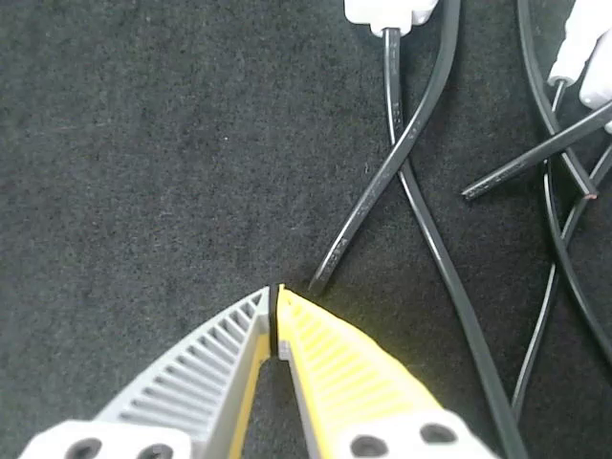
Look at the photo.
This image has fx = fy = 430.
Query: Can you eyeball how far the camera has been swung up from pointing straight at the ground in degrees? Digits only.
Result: 4
